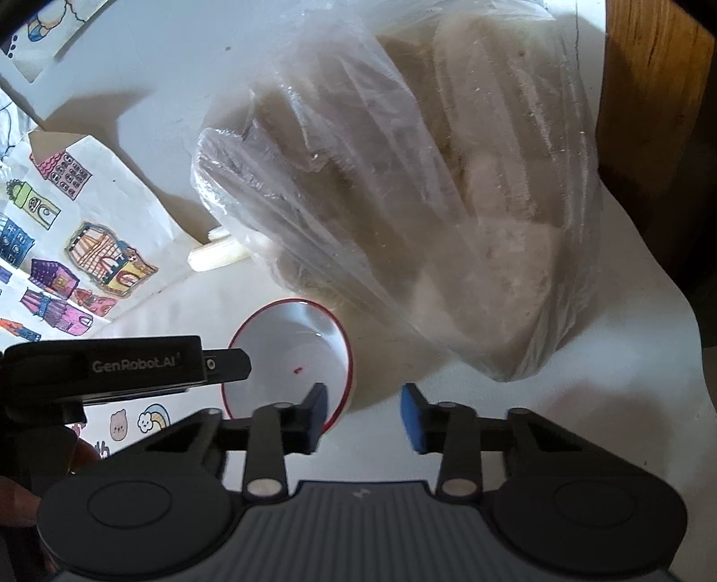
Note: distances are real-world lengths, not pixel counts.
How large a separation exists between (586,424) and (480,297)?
0.114m

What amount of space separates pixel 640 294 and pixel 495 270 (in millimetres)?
140

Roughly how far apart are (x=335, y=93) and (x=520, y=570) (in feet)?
0.427

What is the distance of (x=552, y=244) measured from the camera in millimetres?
108

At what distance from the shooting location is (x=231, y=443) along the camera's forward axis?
0.080m

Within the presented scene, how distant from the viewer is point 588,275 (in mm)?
134

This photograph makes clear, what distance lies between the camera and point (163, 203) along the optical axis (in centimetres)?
23.3

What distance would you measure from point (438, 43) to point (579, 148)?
0.228ft

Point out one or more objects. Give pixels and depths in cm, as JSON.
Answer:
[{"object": "bowl", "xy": [291, 353], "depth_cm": 21.4}]

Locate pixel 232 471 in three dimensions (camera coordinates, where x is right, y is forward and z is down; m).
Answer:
(-0.094, 0.206, 0.117)

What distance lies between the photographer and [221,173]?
0.122m

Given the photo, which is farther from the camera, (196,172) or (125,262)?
(125,262)

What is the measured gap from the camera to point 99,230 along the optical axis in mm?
224

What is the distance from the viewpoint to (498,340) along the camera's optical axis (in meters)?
0.110

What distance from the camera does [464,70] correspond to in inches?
3.82

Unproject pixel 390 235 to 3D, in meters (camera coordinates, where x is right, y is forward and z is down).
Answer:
(0.009, 0.110, -0.025)

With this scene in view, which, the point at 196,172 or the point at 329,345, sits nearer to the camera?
the point at 196,172

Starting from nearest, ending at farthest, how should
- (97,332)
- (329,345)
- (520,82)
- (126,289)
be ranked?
1. (520,82)
2. (329,345)
3. (126,289)
4. (97,332)
